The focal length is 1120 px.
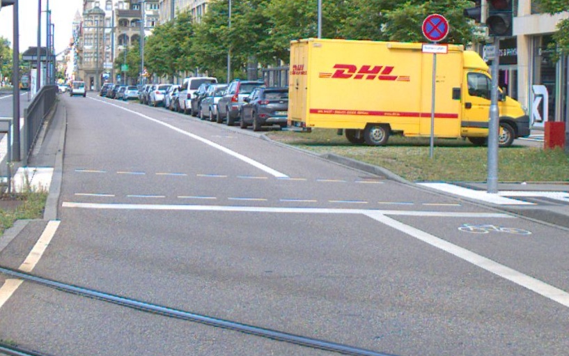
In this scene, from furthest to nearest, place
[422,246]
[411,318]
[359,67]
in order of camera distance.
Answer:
[359,67]
[422,246]
[411,318]

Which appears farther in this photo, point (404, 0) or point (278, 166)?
point (404, 0)

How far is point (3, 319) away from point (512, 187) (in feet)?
35.8

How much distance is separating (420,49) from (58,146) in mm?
13922

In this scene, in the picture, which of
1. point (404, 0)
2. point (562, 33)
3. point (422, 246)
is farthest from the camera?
point (404, 0)

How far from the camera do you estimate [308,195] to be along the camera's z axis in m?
14.3

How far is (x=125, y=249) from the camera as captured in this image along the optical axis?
9444 millimetres

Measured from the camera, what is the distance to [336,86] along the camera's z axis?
101ft

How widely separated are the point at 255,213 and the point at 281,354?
6178mm

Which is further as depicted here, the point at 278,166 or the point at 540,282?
the point at 278,166

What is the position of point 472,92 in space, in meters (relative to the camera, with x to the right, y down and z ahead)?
(5.27, -2.30, 32.02)

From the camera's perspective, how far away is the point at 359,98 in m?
31.1

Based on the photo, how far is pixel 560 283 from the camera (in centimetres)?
850

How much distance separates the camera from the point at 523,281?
8.45m

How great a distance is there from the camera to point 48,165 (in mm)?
17082

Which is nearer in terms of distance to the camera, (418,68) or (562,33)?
(562,33)

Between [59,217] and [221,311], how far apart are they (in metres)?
4.60

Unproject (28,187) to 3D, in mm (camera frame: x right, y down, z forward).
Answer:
(-3237, 119, 14046)

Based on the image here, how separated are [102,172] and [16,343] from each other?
34.2 ft

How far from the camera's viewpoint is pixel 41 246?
31.3ft

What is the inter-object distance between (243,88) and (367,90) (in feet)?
45.0

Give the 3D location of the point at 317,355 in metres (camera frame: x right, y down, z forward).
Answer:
(0.17, 0.89, 6.01)

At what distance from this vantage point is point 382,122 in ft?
103
